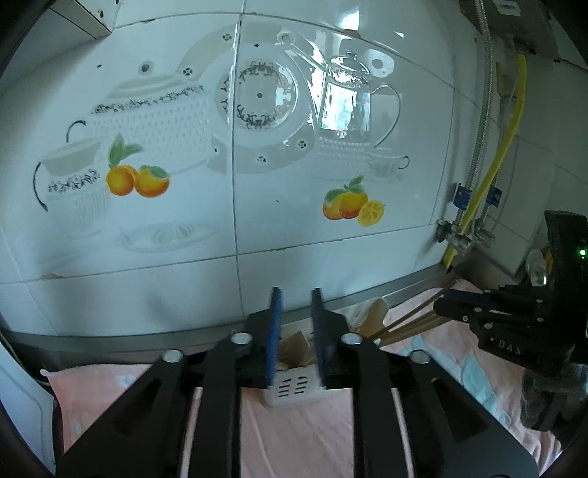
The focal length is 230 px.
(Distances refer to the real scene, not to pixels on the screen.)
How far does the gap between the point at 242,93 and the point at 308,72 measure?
0.220ft

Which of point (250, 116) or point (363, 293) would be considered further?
point (363, 293)

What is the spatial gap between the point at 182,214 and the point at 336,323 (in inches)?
6.82

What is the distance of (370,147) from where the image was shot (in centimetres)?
24.0

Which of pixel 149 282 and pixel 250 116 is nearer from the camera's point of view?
pixel 250 116

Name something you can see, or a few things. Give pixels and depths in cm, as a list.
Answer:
- holder (290, 392): 24.9 cm
- wooden spoon (375, 313): 31.3 cm

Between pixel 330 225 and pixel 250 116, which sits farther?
pixel 330 225

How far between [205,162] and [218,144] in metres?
0.019

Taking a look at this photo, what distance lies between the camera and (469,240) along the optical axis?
0.328m

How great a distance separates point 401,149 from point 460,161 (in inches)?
7.00

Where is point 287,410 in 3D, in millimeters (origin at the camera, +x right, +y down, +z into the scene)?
(-13, 261, 271)

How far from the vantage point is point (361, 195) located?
26.8 cm

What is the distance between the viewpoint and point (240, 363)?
71 millimetres

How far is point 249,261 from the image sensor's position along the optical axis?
25.3cm

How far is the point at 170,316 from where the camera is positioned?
24.6 centimetres

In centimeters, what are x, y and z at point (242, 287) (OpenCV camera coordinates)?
(-6.5, 6.0, 26.6)

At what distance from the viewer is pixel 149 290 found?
218 mm

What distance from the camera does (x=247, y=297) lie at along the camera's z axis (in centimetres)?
27.7
